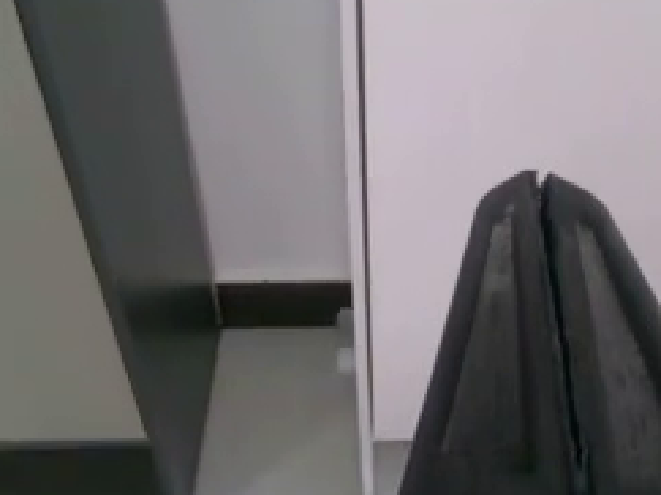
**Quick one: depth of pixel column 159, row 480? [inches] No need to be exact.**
32 inches

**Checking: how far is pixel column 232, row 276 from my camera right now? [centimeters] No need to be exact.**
99 centimeters

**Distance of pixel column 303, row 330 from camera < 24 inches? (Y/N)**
N

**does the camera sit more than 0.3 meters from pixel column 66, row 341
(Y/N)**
Y

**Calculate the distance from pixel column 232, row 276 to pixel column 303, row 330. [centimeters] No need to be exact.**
10 centimeters

